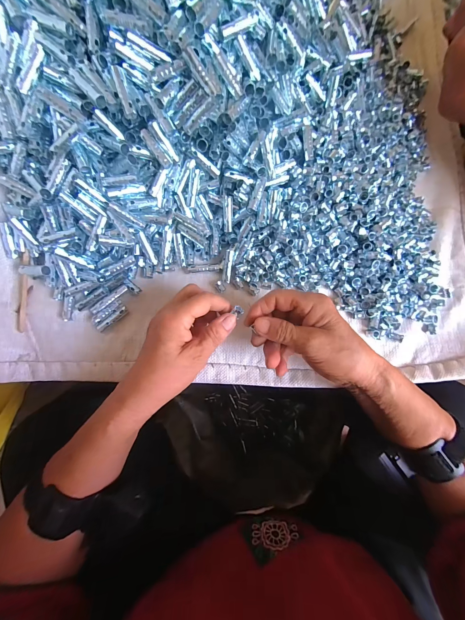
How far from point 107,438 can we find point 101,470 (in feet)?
0.120

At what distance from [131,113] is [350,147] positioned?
0.831 ft

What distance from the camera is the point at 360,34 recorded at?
1.198ft

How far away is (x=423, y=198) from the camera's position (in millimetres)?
359

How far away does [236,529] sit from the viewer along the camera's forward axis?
0.313 meters

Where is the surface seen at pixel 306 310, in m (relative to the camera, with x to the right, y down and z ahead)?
(0.069, 0.000, 0.238)

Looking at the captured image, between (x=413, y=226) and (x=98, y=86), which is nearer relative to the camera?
(x=98, y=86)

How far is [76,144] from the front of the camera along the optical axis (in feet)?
0.813

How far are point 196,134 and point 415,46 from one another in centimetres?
46.4

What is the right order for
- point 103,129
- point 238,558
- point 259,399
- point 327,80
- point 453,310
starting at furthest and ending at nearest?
point 259,399 > point 453,310 > point 327,80 > point 238,558 > point 103,129

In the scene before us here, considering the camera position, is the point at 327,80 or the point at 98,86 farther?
the point at 327,80

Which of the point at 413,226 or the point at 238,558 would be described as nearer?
the point at 238,558

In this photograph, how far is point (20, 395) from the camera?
683 millimetres

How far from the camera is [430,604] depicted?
0.271 m

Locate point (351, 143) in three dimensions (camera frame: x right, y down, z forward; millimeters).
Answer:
(147, -206, 317)

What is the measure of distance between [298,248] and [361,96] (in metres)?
0.257

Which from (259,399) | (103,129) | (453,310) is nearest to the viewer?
(103,129)

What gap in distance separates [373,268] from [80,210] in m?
0.332

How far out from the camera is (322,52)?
302 millimetres

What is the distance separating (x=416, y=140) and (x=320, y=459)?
51.7cm

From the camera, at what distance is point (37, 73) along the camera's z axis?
0.742 feet

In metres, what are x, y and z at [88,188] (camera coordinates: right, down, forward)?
(-0.144, -0.121, 0.256)

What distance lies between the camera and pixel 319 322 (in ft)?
0.767
